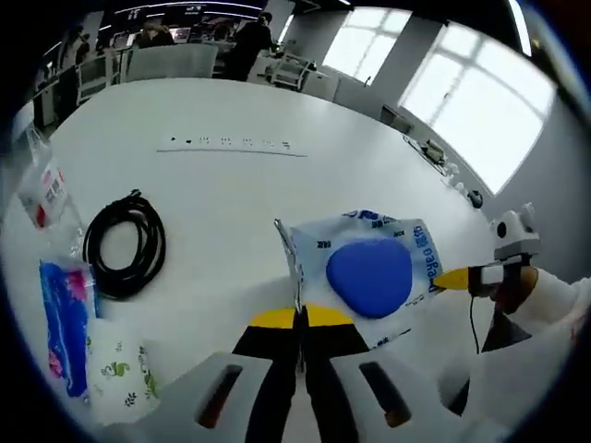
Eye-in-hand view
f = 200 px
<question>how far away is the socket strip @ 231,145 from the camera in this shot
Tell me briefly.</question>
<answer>I'd say 12.6 in.</answer>
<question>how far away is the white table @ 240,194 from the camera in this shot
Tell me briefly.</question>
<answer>I'd say 10.0 in.</answer>
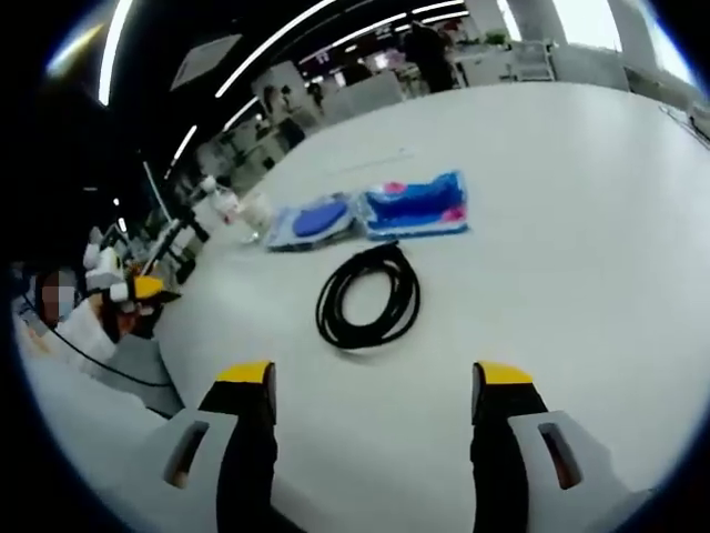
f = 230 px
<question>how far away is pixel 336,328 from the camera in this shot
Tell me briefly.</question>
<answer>I'd say 8.6 in.</answer>
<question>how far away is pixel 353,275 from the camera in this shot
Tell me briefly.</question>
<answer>I'd say 10.1 in.</answer>
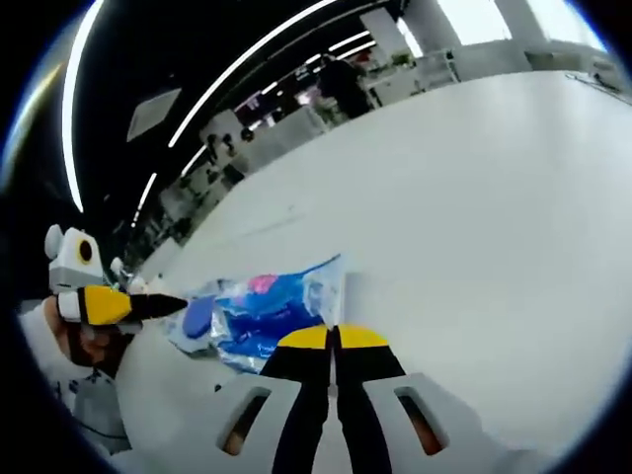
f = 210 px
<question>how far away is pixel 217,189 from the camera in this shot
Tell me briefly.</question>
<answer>I'd say 157.5 in.</answer>
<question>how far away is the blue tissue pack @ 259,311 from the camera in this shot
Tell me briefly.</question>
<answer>I'd say 6.9 in.</answer>
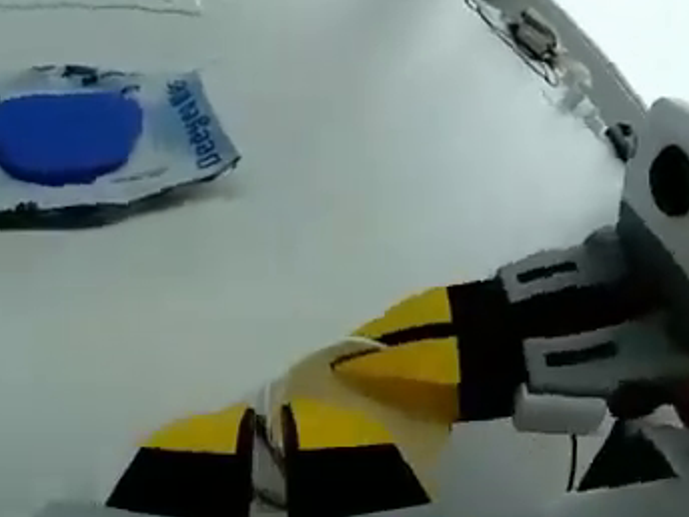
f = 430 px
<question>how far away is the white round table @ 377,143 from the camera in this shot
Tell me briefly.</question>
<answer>I'd say 15.5 in.</answer>
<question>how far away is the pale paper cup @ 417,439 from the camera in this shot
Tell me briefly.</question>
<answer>I'd say 5.6 in.</answer>
